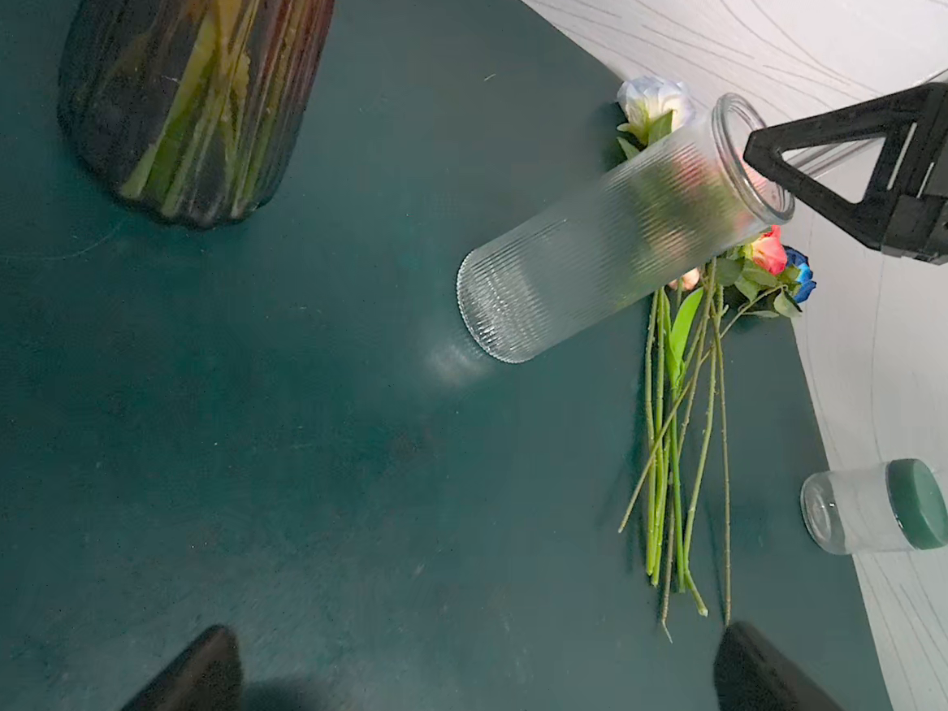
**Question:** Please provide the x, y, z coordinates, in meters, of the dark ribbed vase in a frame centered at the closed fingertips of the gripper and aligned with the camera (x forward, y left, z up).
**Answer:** (0.115, 0.109, 0.159)

